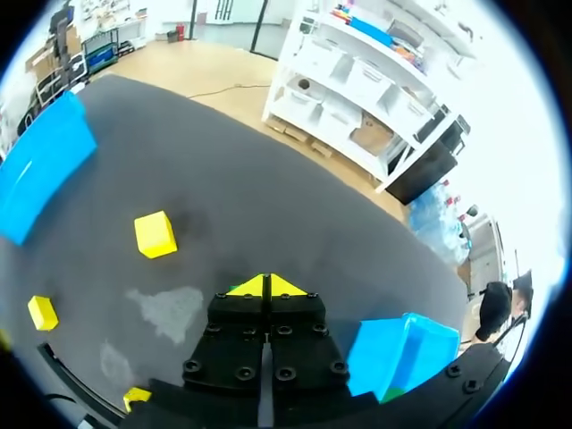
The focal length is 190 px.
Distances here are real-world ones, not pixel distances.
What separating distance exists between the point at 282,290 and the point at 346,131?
1.358 metres

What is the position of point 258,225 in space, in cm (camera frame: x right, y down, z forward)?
(-1.7, 1.8, 19.6)

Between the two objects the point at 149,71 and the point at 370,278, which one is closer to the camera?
the point at 370,278

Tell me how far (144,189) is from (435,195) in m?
1.759

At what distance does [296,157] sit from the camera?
0.260 metres

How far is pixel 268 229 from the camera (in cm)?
19.7

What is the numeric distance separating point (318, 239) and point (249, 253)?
0.260ft

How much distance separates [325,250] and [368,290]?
0.077m

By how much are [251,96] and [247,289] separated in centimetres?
188.0

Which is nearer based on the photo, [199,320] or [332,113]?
[199,320]

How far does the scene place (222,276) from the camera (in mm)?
162

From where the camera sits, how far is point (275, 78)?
1.108m

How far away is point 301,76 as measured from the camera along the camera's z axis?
108.9 cm

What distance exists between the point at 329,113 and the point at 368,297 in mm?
1260

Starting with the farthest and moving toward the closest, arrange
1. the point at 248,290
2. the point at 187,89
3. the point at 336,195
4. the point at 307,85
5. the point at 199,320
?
the point at 187,89 → the point at 307,85 → the point at 336,195 → the point at 199,320 → the point at 248,290

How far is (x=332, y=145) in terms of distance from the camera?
1323 mm

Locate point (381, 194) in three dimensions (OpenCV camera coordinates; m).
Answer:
(0.897, -0.122, 1.415)

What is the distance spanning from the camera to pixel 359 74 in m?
0.847

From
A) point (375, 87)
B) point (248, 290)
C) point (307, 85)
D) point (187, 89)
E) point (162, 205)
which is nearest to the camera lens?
point (248, 290)

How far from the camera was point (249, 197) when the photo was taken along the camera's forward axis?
209mm

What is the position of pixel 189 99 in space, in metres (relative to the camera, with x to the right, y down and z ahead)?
(-0.151, -0.192, 0.268)

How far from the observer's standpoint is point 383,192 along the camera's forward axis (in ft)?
4.702

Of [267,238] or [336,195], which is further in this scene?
[336,195]
